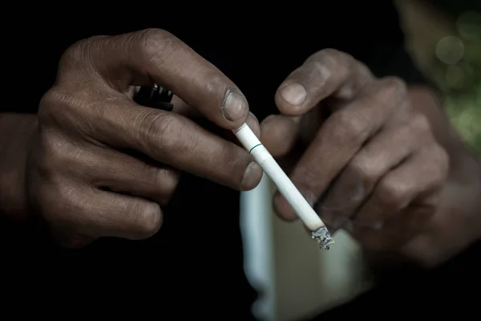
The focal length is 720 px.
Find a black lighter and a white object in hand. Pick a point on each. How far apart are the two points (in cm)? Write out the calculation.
Black lighter: pixel (155, 97), depth: about 37.0 cm
White object in hand: pixel (279, 177), depth: about 36.1 cm
Difference in the image plane: about 7.6 cm
Depth difference = 37.0 - 36.1 = 0.9 cm
Total distance = sqrt(difference in the image plane^2 + depth difference^2) = sqrt(7.6^2 + 0.9^2) = 7.7 cm
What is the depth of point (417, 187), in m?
0.47
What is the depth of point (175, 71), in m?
0.35
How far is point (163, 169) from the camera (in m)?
0.38
